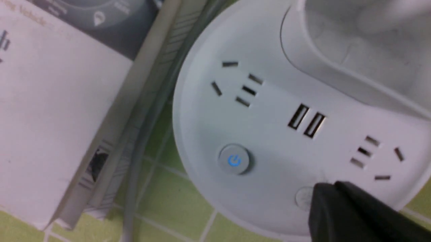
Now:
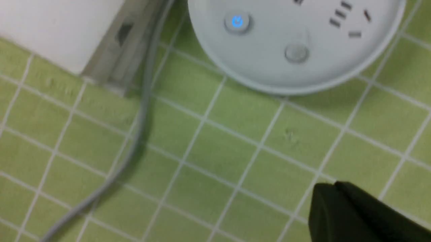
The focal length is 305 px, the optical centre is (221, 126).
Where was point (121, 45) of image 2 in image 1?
[95, 178]
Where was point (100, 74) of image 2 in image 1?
[71, 215]
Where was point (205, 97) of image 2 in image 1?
[199, 218]
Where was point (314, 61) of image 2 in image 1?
hidden
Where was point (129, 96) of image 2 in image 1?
[111, 217]
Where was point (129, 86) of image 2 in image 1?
[110, 206]
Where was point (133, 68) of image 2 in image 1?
[113, 191]
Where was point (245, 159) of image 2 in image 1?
out of view
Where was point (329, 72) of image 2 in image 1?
hidden
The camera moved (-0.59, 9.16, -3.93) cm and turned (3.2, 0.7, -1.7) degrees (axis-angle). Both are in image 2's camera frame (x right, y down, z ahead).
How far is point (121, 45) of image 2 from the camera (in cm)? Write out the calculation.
Match in image 1: (95, 178)
Lens distortion: small
With the camera's turn undone = (95, 178) rotated by (-3.2, -0.7, 1.7) degrees = (87, 192)
Shift in y = 192 − 45 = 147 px
Pixels from centre = 192 − 126 = 66 px
Depth = (focal length × move down − pixels from centre × move ahead) / shift = (305 × 9.16 − 66 × (-3.93)) / 147 = (2793.8 − (-259.38)) / 147 = 3053.18 / 147 = 20.8 cm
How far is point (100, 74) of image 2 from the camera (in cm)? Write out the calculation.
Match in image 1: (71, 215)
Lens distortion: small
With the camera's turn undone = (71, 215) rotated by (-3.2, -0.7, 1.7) degrees = (61, 230)
Shift in y = 230 − 74 = 156 px
Pixels from centre = 230 − 126 = 104 px
Depth = (focal length × move down − pixels from centre × move ahead) / shift = (305 × 9.16 − 104 × (-3.93)) / 156 = (2793.8 − (-408.72)) / 156 = 3202.52 / 156 = 20.5 cm
